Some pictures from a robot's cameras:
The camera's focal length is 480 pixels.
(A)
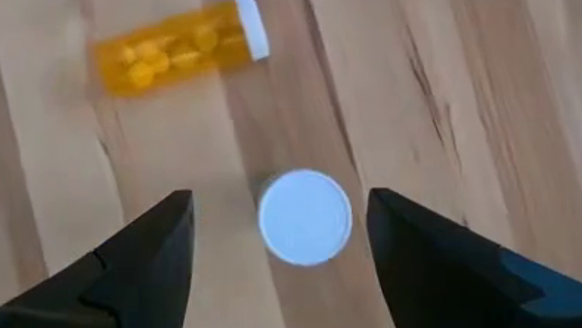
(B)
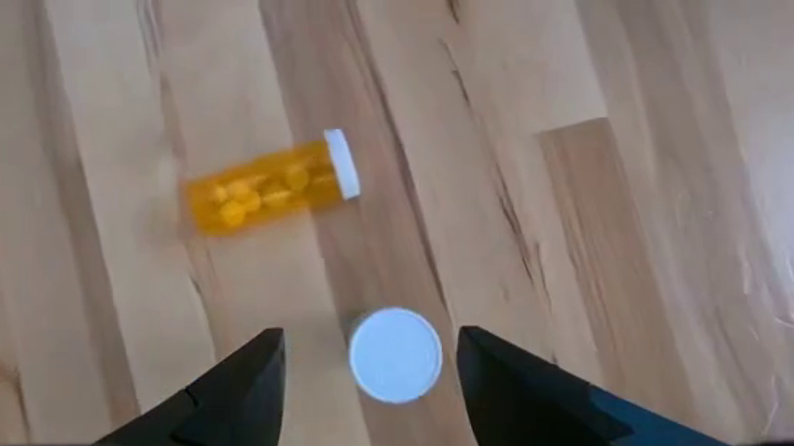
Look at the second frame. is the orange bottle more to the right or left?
Left.
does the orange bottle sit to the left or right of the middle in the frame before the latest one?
Left.
